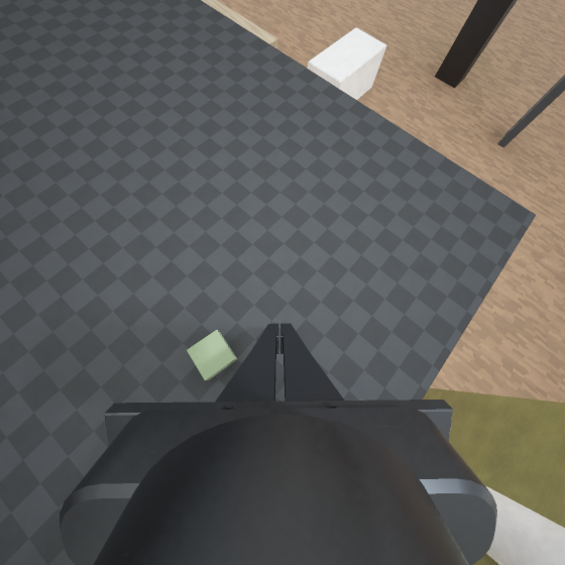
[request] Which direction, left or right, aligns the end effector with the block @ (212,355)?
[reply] Should be left.
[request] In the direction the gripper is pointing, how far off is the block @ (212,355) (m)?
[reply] Something like 0.022 meters.
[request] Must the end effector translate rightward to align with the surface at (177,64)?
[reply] no
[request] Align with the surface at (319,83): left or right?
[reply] Hmm, right.
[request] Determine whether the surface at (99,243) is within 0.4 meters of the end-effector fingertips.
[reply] yes
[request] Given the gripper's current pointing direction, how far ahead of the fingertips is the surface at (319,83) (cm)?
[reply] Looks like 21.3 centimeters.
